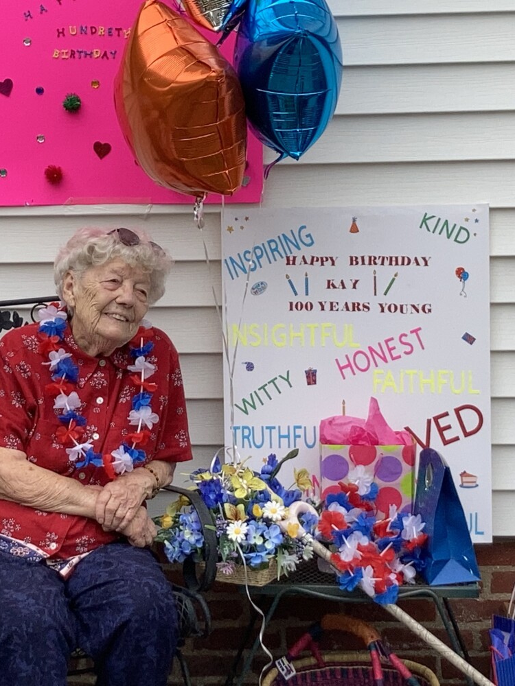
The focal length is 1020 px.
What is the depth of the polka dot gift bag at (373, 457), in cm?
295.3
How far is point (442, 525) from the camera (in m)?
2.69
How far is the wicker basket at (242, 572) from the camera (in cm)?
264.3
